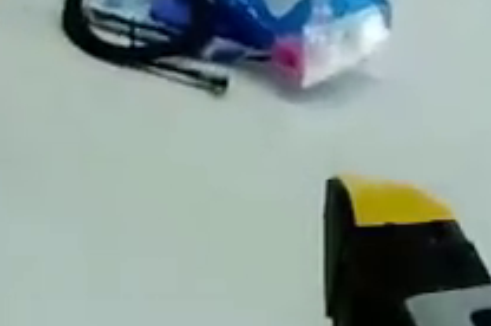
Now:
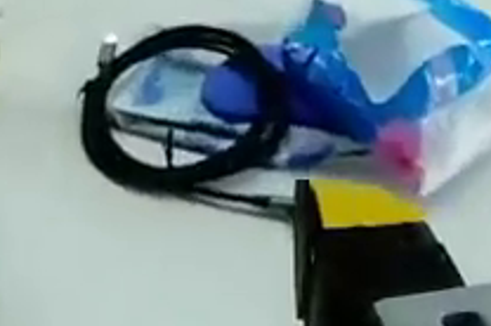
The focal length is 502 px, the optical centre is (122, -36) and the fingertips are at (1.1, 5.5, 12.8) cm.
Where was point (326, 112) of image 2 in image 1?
[240, 28]
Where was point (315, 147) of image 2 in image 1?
[230, 50]
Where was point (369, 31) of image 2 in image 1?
out of view
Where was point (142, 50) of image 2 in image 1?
out of view
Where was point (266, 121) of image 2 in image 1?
[197, 30]
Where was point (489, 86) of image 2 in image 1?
[355, 21]
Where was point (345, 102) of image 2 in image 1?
[254, 19]
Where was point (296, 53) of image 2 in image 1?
out of view
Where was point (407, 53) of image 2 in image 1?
out of view
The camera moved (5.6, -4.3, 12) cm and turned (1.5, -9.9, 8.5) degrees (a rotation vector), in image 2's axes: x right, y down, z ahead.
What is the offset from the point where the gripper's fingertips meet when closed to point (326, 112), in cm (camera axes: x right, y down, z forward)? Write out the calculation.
In image 1: (240, 28)
Lens distortion: too large to triangulate
Estimated depth: about 25.9 cm
Right of the camera: about 11.6 cm
Down from the camera: about 8.3 cm
From the fingertips = (right, down, depth) - fingertips = (11.6, 8.3, 25.9) - (1.1, 5.5, 12.8) = (10.5, 2.8, 13.1) cm
Between the fingers? no
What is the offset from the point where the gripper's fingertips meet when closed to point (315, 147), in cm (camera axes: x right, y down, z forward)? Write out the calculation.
In image 1: (230, 50)
Lens distortion: too large to triangulate
Estimated depth: about 25.6 cm
Right of the camera: about 10.9 cm
Down from the camera: about 10.3 cm
From the fingertips = (right, down, depth) - fingertips = (10.9, 10.3, 25.6) - (1.1, 5.5, 12.8) = (9.8, 4.8, 12.8) cm
Between the fingers? no
